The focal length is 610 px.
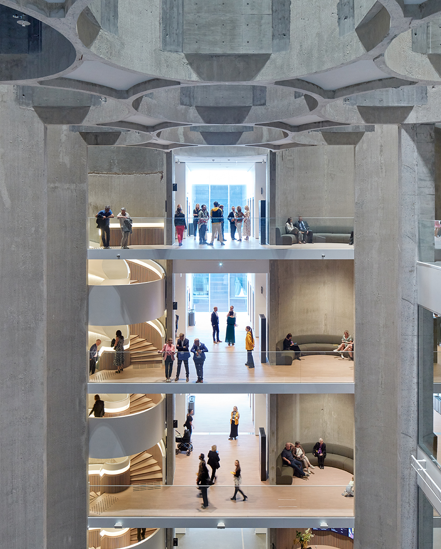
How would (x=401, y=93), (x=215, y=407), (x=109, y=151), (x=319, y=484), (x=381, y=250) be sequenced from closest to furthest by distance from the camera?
(x=401, y=93) < (x=381, y=250) < (x=319, y=484) < (x=109, y=151) < (x=215, y=407)

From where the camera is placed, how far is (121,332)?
19907mm

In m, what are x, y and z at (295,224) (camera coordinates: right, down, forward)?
(2.75, -1.85, 22.48)

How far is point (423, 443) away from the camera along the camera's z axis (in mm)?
13646

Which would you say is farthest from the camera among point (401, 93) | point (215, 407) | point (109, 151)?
point (215, 407)

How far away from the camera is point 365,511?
17.0 m

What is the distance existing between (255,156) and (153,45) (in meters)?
16.2

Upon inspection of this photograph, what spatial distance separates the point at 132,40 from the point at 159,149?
1334 centimetres

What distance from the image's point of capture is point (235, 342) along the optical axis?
25.8 m

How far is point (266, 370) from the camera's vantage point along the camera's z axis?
1855cm

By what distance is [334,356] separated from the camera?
1968 cm

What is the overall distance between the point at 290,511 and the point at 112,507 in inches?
197

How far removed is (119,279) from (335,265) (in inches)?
320

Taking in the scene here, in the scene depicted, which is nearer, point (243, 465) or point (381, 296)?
point (381, 296)

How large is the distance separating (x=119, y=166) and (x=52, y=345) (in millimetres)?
10414

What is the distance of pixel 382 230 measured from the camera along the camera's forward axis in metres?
16.1

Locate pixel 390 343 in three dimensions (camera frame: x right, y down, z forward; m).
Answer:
(4.49, 1.81, 16.31)

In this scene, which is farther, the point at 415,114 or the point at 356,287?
the point at 356,287

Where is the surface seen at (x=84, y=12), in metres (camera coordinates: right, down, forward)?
(-1.79, -3.43, 7.93)

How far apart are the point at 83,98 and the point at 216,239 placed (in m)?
9.56

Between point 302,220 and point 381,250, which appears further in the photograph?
point 302,220

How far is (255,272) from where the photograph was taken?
83.3 ft

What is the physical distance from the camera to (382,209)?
1613 centimetres
